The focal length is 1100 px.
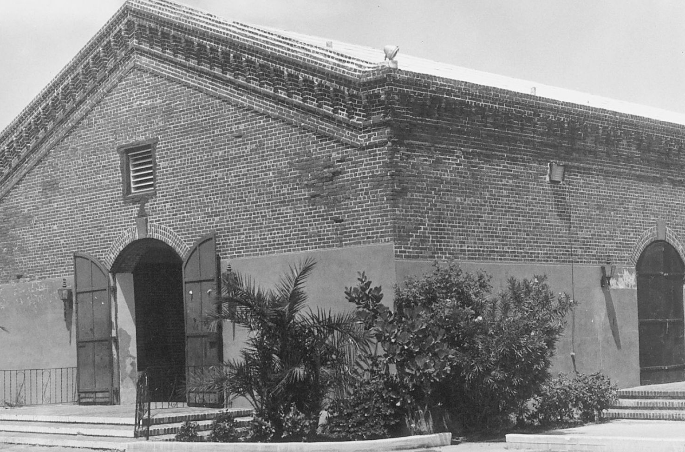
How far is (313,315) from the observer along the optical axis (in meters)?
16.7

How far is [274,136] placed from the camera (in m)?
19.6

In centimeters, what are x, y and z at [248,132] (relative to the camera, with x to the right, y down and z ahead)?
(-171, -170, 2001)

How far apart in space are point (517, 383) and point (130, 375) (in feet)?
28.7

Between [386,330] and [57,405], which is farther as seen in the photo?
[57,405]

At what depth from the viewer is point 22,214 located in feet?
79.2

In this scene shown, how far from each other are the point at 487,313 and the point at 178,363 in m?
8.78

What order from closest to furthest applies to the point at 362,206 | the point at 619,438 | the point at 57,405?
the point at 619,438 < the point at 362,206 < the point at 57,405

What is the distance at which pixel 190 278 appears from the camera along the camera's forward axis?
20.7 m

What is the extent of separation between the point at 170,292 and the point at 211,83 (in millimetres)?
5190

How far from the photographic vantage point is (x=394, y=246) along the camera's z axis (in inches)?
700

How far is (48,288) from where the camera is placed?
23443 mm

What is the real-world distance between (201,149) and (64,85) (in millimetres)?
4555

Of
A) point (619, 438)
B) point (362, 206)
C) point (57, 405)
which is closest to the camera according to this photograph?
point (619, 438)

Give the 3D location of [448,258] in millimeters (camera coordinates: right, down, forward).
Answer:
(1798, 556, 18646)

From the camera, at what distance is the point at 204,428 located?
17285 mm

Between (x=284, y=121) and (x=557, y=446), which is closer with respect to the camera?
(x=557, y=446)

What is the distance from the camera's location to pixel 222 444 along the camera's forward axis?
51.1 ft

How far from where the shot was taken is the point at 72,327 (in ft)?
75.3

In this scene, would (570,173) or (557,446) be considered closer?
(557,446)

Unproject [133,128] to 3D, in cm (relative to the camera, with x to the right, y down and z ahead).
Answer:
(-422, -196, 2210)

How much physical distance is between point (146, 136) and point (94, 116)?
5.96 feet

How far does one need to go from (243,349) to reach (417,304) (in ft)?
9.25
